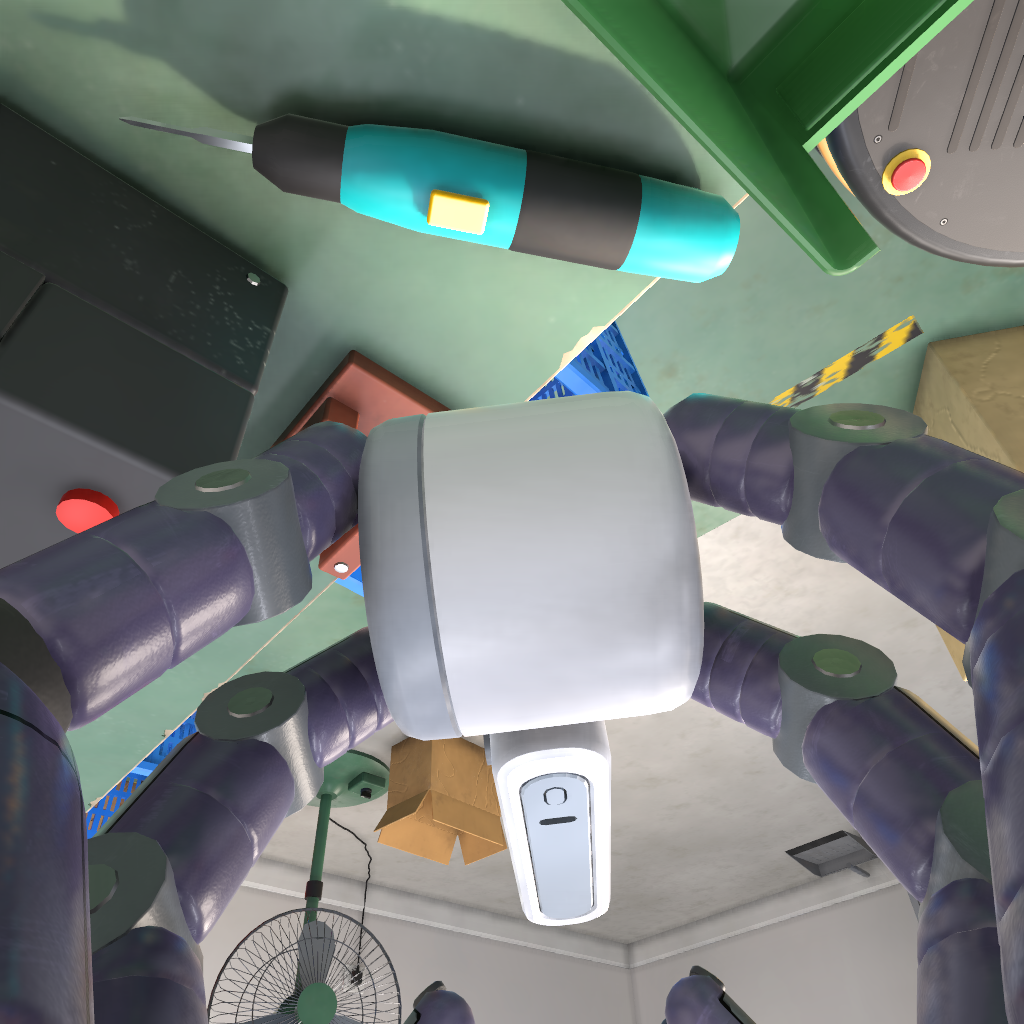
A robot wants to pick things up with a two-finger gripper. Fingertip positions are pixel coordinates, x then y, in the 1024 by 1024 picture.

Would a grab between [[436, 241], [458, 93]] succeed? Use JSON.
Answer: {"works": true}

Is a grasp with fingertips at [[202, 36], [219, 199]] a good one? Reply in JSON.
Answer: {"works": false, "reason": "off_balance"}

